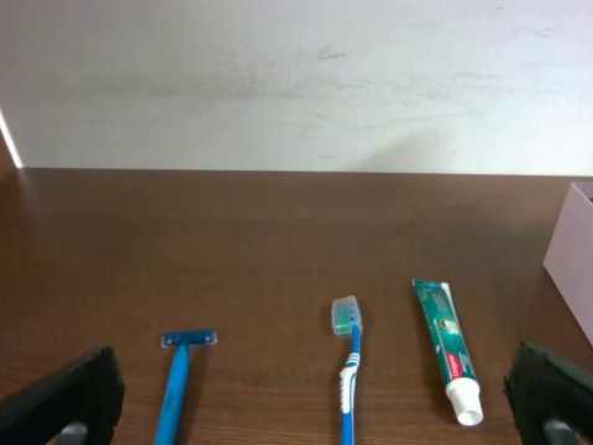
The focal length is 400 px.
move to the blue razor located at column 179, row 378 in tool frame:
left 9.9 cm, then down 15.3 cm, then forward 13.6 cm
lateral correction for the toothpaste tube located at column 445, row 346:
right
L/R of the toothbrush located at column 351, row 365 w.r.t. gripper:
right
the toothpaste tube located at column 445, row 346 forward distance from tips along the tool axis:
15.7 cm
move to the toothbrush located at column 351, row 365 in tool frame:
right 2.4 cm, then down 15.1 cm, then forward 14.8 cm
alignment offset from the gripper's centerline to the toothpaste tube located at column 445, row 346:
right 9.4 cm, then down 14.1 cm
